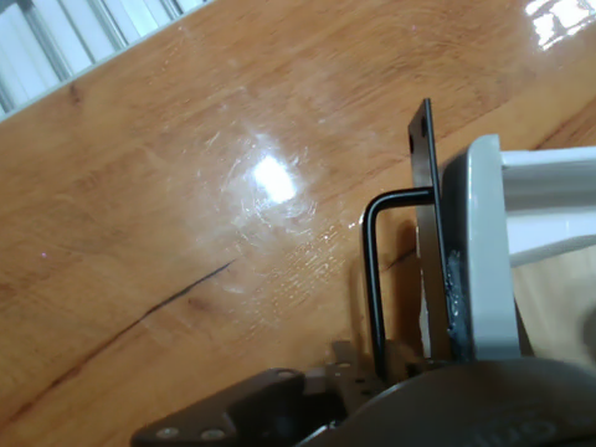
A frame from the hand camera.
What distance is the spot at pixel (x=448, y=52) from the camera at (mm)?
The camera is 397 millimetres from the spot at pixel (x=448, y=52).
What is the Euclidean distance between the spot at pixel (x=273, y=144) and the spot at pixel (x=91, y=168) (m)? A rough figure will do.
Close to 0.13 metres.
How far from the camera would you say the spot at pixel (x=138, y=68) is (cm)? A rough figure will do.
Depth: 39 centimetres.
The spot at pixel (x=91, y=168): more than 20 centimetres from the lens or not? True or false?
True
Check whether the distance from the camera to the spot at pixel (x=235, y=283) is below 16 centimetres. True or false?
False
